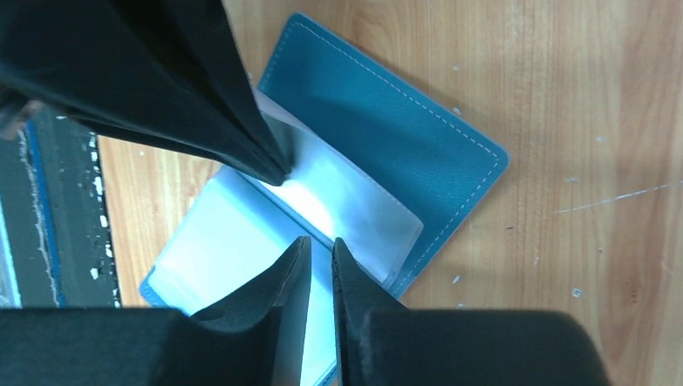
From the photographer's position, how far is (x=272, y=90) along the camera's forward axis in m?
0.16

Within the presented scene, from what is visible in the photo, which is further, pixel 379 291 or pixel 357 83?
pixel 357 83

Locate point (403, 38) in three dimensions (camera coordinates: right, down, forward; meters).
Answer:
(0.023, -0.058, 0.141)

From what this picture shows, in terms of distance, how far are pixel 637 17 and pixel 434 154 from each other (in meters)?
0.07

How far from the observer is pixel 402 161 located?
5.73 inches

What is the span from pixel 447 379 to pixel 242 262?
5.86 inches

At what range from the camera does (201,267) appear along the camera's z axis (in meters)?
0.17

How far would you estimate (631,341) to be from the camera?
12.6 centimetres

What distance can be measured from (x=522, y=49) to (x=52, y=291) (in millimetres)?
331

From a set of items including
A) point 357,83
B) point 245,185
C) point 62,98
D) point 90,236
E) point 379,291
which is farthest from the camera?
point 90,236

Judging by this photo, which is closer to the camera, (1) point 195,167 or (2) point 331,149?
(2) point 331,149

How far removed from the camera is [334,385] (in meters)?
0.18

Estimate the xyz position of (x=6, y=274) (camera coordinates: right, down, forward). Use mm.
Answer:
(-270, 65, 294)

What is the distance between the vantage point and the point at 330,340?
0.16 metres

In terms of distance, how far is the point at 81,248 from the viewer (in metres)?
0.25

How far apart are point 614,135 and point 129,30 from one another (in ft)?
0.45

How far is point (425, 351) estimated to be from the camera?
0.03 m

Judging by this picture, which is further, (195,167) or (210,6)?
(195,167)

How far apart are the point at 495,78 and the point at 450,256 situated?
0.220ft

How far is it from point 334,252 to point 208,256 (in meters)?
0.07

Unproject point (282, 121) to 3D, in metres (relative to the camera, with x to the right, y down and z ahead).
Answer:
(-0.024, -0.028, 0.149)

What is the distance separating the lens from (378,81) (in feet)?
0.48

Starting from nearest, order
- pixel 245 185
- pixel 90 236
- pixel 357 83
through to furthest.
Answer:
pixel 357 83, pixel 245 185, pixel 90 236
